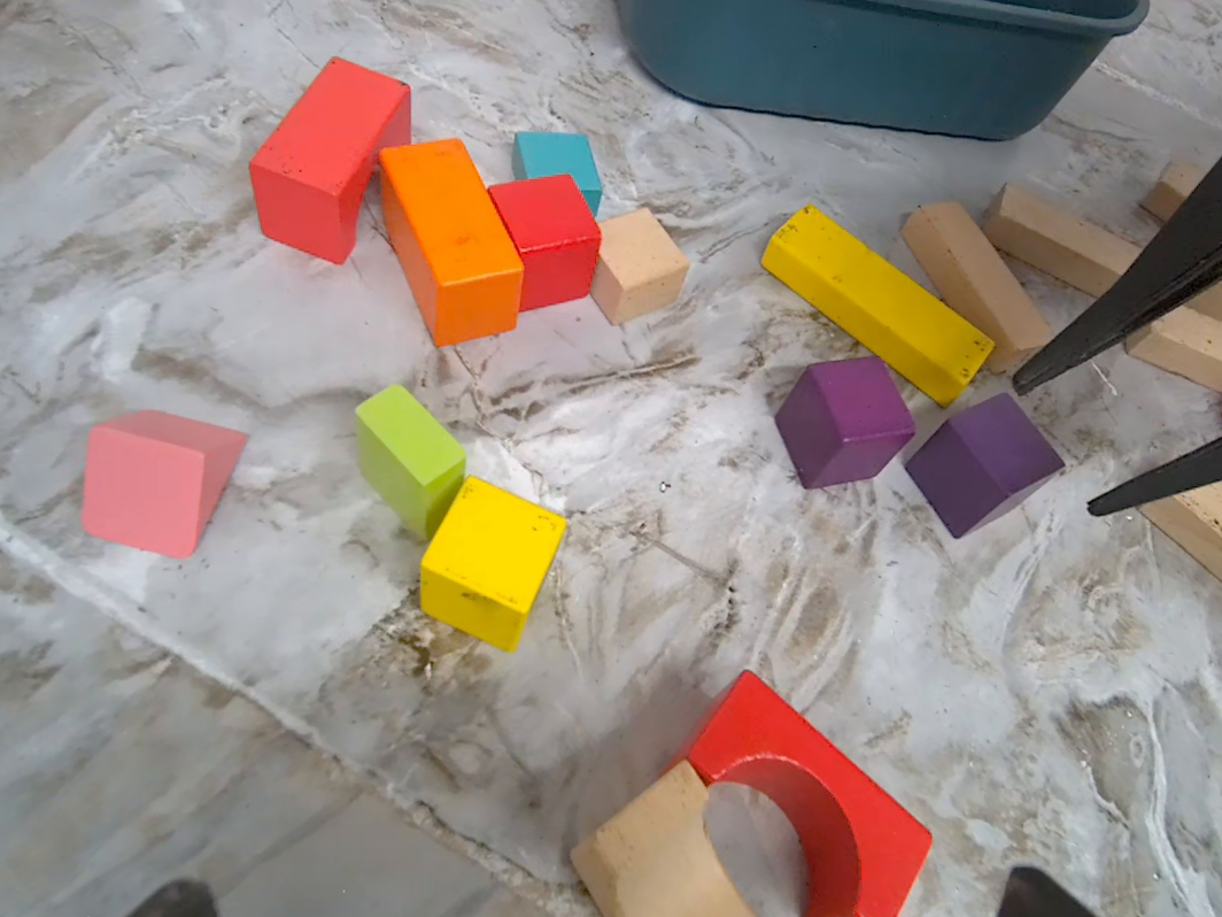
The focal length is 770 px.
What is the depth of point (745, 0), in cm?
30.6
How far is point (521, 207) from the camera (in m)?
0.255
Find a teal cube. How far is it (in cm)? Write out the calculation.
Position in the image: (549, 154)
Edge pixels: (516, 141), (600, 180)
Size in the image = sqrt((600 - 516)^2 + (180 - 141)^2) = 93 px
True size ≈ 3.5 cm
Depth = focal length * true size / size in the image = 770 * 3.5 / 93 = 29.0 cm
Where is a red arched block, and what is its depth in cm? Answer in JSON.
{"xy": [864, 844], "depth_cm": 18.1}
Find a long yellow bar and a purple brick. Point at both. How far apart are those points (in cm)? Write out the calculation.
Long yellow bar: at (818, 260), depth ≈ 29.7 cm
Purple brick: at (841, 423), depth ≈ 24.0 cm
Offset in the image plane ≈ 6.3 cm
Depth offset = 29.7 - 24.0 = 5.7 cm
Total distance = sqrt(offset in the image plane^2 + depth offset^2) = sqrt(6.3^2 + 5.7^2) = 8.5 cm
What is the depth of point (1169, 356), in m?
0.327
